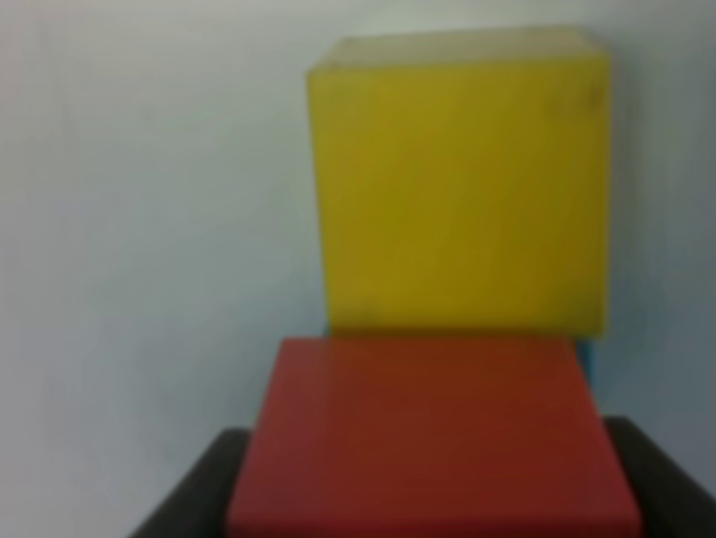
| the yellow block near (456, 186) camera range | 12.9 centimeters |
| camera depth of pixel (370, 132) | 12.8 centimeters |
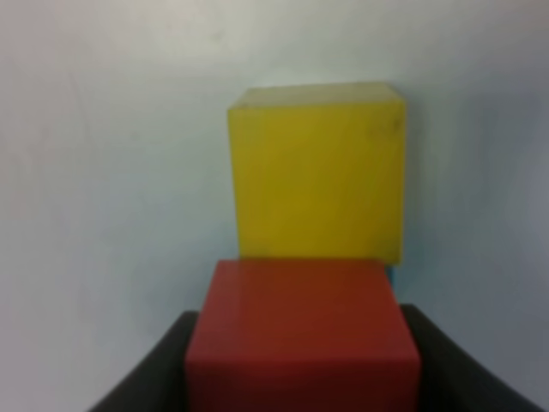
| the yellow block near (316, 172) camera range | 12.3 centimeters |
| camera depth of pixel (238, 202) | 12.7 centimeters |
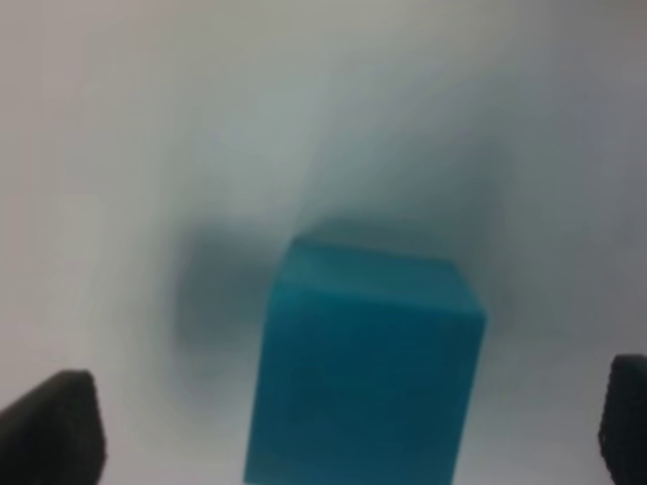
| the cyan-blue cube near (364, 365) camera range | 11.3 centimeters |
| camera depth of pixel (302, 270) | 12.4 centimeters |
